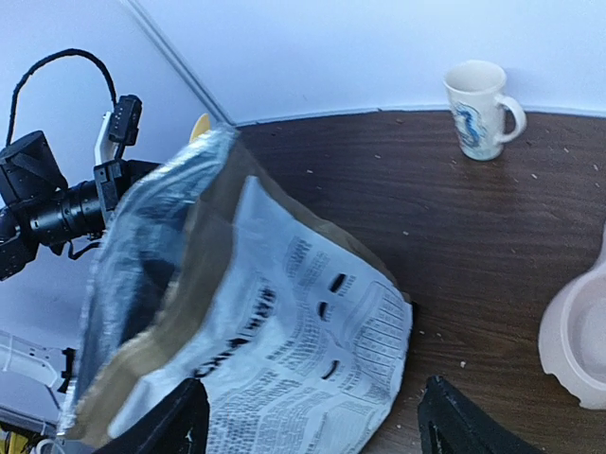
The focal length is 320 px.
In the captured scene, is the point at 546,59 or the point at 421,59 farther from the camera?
the point at 421,59

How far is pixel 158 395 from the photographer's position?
0.16m

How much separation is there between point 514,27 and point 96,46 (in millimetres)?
880

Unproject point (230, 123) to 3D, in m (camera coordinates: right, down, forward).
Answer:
(-0.239, -0.313, 0.942)

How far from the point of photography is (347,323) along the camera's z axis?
26.4 cm

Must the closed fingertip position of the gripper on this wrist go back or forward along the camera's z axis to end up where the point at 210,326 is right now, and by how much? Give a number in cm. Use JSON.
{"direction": "forward", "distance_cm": 5.9}

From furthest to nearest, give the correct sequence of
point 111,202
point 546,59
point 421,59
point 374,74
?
point 374,74
point 421,59
point 546,59
point 111,202

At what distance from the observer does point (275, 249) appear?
8.57 inches

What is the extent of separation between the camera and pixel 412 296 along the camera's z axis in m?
0.40

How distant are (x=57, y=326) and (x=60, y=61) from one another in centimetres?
62.0

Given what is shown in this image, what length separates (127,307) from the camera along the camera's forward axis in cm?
18.6

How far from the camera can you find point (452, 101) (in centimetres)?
40.9

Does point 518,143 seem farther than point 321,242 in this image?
Yes

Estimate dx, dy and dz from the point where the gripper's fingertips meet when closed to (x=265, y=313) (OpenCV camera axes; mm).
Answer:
(-25, -5, 81)

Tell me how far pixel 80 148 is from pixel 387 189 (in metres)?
0.68

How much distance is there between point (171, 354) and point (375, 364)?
0.669 ft

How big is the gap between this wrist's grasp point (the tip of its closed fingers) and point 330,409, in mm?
189

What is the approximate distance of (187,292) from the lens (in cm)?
14.1

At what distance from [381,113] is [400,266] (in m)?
0.36

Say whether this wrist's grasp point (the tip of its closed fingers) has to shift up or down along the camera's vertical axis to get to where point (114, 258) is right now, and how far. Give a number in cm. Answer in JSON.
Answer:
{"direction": "up", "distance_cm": 3.2}

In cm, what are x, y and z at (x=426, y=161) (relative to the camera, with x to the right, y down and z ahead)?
(20.2, -10.8, 51.7)

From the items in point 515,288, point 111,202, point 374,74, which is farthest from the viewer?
point 374,74

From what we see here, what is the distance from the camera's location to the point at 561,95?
0.43 metres

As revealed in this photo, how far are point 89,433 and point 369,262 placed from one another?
245mm

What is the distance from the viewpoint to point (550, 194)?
37.5 cm

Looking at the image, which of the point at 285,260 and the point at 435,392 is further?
the point at 285,260

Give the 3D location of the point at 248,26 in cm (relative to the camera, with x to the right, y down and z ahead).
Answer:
(-13.1, -43.7, 60.7)
